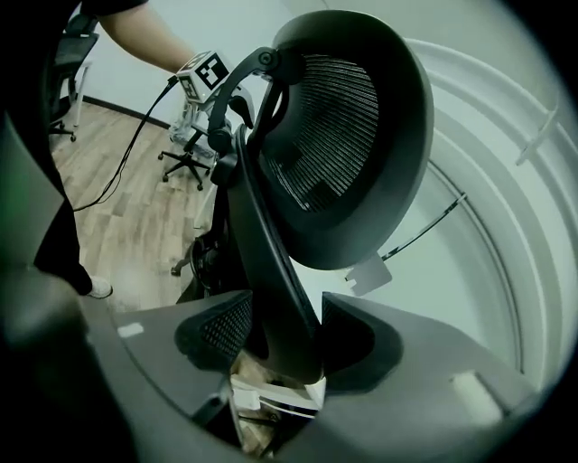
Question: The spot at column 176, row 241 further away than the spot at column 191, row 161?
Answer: No

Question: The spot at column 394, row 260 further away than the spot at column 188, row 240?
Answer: No

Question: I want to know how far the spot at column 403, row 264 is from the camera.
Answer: About 0.767 m

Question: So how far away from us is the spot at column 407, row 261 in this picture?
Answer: About 0.749 m

